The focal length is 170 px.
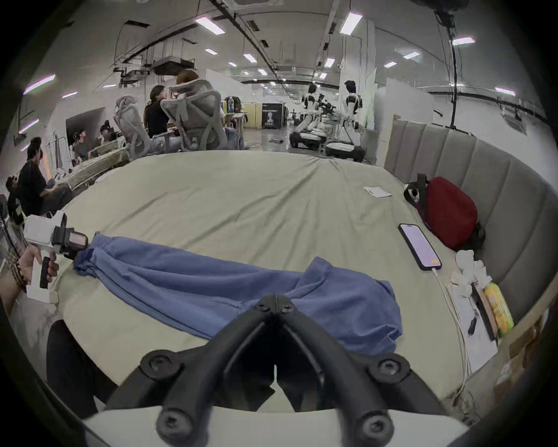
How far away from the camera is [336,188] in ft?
1.812

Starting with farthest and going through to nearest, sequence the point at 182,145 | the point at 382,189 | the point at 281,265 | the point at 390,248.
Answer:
1. the point at 182,145
2. the point at 382,189
3. the point at 390,248
4. the point at 281,265

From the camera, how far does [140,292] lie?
177 mm

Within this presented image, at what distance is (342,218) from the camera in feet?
1.319

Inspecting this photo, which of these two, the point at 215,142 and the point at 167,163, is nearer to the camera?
the point at 167,163

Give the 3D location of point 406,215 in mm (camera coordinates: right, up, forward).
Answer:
(418, 28, 442)

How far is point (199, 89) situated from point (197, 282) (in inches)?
49.35

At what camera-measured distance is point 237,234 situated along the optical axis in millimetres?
333

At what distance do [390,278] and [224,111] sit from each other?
2.237 meters

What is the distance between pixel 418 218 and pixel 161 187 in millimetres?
929

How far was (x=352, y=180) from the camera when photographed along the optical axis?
0.634 m

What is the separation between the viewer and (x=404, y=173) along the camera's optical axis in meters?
0.685

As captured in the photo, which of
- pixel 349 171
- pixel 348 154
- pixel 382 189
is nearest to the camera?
pixel 382 189

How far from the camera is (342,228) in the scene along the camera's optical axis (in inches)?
14.50

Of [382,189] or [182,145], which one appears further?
[182,145]

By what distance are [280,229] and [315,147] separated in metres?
3.553

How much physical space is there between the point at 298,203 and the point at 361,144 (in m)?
2.915

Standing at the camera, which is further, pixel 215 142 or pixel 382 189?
pixel 215 142

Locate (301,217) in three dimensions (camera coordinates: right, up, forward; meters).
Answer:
(0.054, 0.015, 0.397)

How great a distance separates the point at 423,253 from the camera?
293 mm

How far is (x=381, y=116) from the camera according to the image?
7.058 feet

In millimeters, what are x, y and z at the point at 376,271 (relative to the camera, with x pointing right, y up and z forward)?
(184, -89, 270)

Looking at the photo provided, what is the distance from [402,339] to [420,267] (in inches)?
7.31
